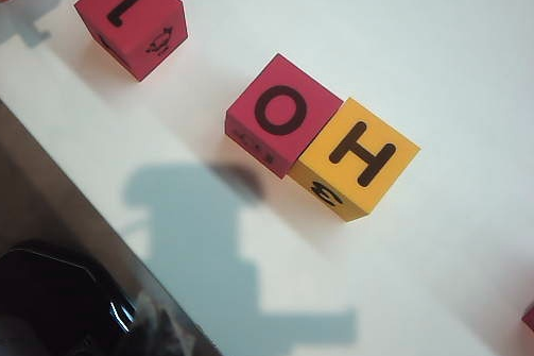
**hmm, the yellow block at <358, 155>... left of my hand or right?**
right

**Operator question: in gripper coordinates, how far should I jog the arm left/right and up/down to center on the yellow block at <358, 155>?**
right by 96 millimeters; down by 75 millimeters

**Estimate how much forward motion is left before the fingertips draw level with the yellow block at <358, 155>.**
170 millimeters

